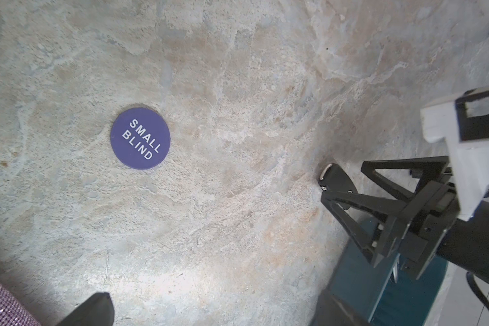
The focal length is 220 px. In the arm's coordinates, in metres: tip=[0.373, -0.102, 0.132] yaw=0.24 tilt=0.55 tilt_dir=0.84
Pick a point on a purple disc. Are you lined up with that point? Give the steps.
Purple disc: at (141, 136)
Where the gripper would land: (156, 212)
Gap right in the image ~ -0.010 m
Gap up in the image ~ 0.063 m
Image right, in the arm's axes = (cos(yaw), sin(yaw)) = (cos(0.24), sin(0.24)) = (0.971, 0.238)
Image up, in the arm's axes = (-sin(yaw), cos(yaw)) = (-0.238, 0.971)
Move = gap right * image right + gap up * image up = -0.010 * (0.971, 0.238) + 0.063 * (-0.238, 0.971) = (-0.025, 0.059) m
New position = tip + move = (0.373, -0.102) + (-0.025, 0.059) = (0.348, -0.043) m
Length of the move = sqrt((-0.025)**2 + 0.059**2) = 0.064 m
Lined up (within 0.02 m)? 0.064 >= 0.02, so no
